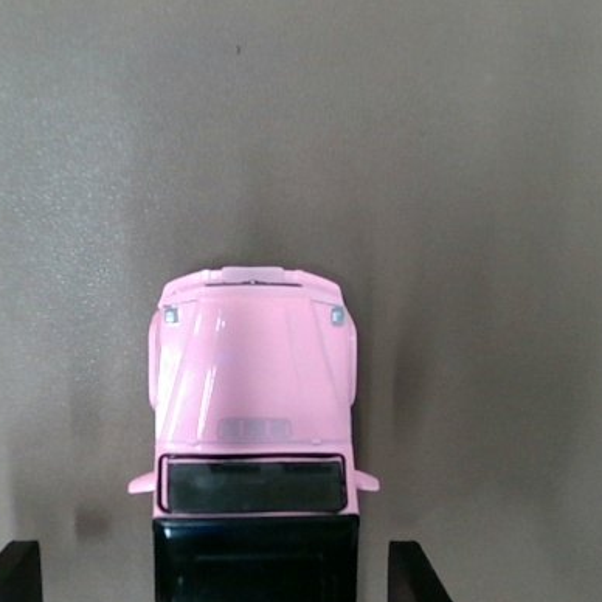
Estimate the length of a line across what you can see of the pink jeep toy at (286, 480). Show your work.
Actual span ≈ 6.9 cm
Edges: (134, 480), (376, 480)
Span in pixels = 376 - 134 = 242 px
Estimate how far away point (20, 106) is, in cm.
16.3
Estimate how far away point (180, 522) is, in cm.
12.5
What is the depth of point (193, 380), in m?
0.140
